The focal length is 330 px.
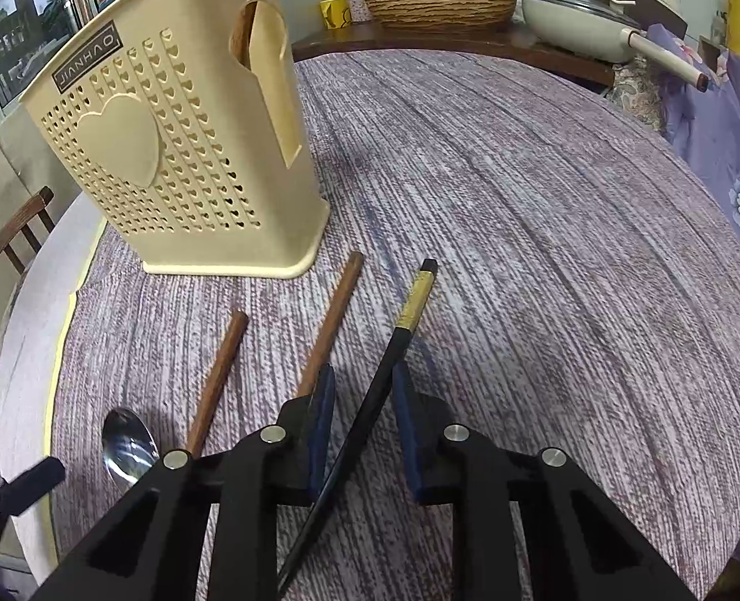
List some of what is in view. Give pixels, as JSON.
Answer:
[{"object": "black chopstick", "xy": [388, 370]}, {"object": "white pan", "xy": [572, 16]}, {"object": "purple flowered cloth", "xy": [720, 123]}]

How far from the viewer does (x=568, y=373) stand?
11.9 centimetres

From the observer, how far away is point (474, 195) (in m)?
0.186

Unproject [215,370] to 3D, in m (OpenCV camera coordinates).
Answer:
(-0.071, 0.033, 0.136)

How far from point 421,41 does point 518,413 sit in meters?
0.676

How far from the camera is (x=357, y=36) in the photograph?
566mm

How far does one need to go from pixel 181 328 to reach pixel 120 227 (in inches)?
3.08

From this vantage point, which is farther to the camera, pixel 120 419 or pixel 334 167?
pixel 334 167

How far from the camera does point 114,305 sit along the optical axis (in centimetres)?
17.6

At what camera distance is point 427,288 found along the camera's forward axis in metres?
0.151

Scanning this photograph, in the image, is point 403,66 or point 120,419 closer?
point 120,419

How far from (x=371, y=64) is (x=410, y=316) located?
1.373ft

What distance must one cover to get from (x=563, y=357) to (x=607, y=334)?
0.098 ft

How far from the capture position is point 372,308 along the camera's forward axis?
0.151 meters

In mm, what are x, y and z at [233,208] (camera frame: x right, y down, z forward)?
(-61, -41, 131)

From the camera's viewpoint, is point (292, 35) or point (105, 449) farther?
point (292, 35)

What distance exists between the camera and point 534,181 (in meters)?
0.190

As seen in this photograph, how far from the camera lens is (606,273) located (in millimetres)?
143
